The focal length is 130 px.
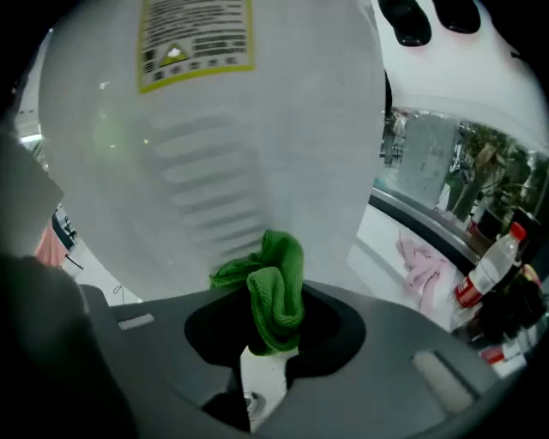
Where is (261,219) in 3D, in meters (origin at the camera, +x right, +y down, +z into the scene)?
(-0.011, 0.002, 0.092)

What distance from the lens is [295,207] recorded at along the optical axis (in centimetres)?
9.9

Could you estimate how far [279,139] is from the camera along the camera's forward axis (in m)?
0.069

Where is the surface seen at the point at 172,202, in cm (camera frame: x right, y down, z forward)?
(-5.8, -0.8, 6.1)

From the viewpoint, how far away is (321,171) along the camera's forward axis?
92 mm

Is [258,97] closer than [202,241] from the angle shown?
Yes

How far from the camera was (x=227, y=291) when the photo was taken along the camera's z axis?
79 millimetres

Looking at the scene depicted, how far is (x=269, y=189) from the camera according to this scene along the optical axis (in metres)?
0.083

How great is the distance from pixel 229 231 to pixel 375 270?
1.062ft

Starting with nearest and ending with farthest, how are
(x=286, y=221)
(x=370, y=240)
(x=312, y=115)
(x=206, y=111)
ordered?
(x=206, y=111)
(x=312, y=115)
(x=286, y=221)
(x=370, y=240)

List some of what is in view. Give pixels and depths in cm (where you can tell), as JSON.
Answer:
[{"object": "yellow label", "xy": [195, 35]}, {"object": "white panel", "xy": [214, 163], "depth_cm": 6.2}, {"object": "bunched cloth", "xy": [274, 286], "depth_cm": 8.8}]

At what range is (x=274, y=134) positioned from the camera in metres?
0.066

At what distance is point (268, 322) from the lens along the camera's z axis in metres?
0.075

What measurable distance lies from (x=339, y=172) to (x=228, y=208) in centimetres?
9.2

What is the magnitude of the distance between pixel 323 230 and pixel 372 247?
266 millimetres

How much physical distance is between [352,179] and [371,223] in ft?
1.129

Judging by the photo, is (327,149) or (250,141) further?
(327,149)

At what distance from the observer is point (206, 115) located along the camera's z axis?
0.048 m
